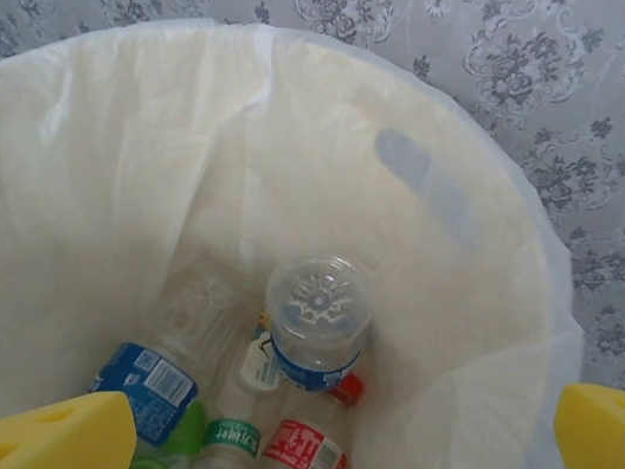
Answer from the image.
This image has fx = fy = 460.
Operator: Farther one, the spot at (445, 105) or the liner at (101, 187)?
Robot: liner at (101, 187)
Operator: Please determine whether the spot at (92, 463) is closer to the camera than the red-labelled bottle at (302, 448).
Robot: yep
Operator: The blue label at (315, 376) — depth? (Unit: centimetres)
Robot: 33.5
